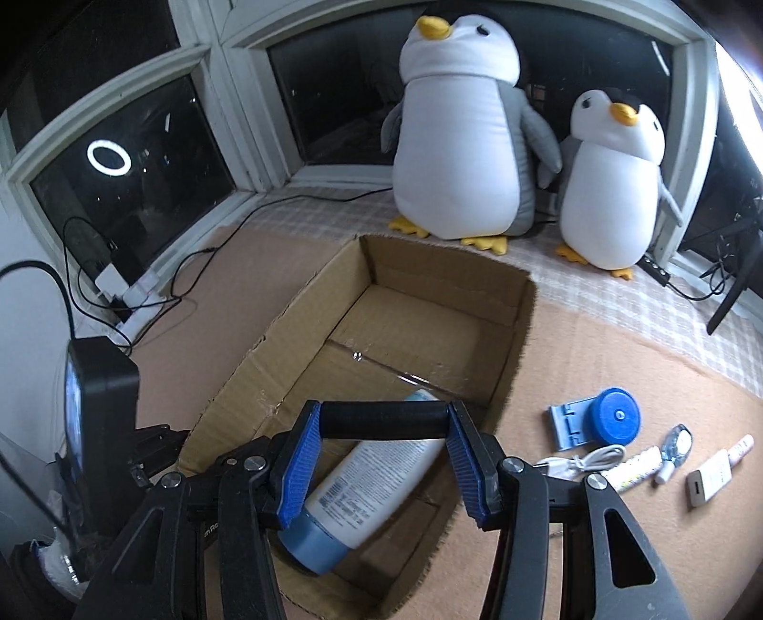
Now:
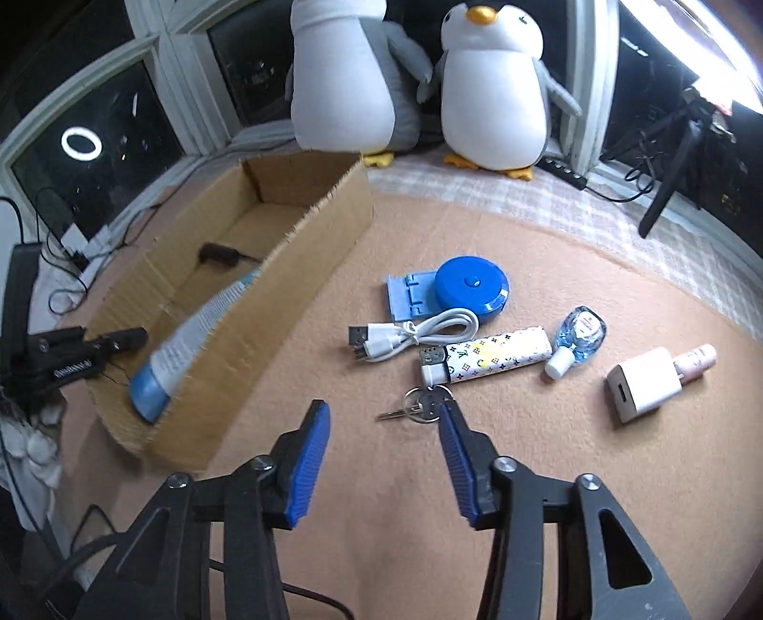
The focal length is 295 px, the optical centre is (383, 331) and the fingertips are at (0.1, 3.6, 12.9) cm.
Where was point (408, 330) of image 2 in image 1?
[578, 465]
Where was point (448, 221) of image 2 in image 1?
[582, 337]
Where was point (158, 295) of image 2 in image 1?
[266, 400]
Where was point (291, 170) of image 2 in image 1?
[430, 261]
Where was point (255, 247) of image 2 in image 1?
[386, 351]
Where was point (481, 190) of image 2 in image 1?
[596, 294]
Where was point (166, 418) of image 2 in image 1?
[408, 599]
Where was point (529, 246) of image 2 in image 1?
[641, 363]
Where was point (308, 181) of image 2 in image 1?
[449, 279]
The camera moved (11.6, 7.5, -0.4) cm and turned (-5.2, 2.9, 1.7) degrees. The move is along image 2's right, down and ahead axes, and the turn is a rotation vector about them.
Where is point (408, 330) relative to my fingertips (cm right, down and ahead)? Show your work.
Same point in image 1: (578, 465)
Lens distortion: too large to triangulate
Depth: about 17.4 cm
Right of the camera = (x - centre x) * depth / focal length = (408 - 383) * 17.4 / 295 = 1.5 cm
Down from the camera = (y - centre y) * depth / focal length = (330 - 331) * 17.4 / 295 = -0.1 cm
Offset = (right, down, depth) - fingertips = (1.5, -0.1, 17.4) - (0.1, 3.6, 12.9) = (1.4, -3.7, 4.5) cm
Would closing now pinch that exact spot? no
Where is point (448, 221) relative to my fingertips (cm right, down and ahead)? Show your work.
Same point in image 1: (582, 337)
Lens distortion: too large to triangulate
Depth: about 24.3 cm
Right of the camera: about 5.8 cm
Down from the camera: about -9.7 cm
Offset = (right, down, depth) - fingertips = (5.8, -9.7, 24.3) - (0.1, 3.6, 12.9) = (5.7, -13.3, 11.4) cm
Would closing now pinch that exact spot? no
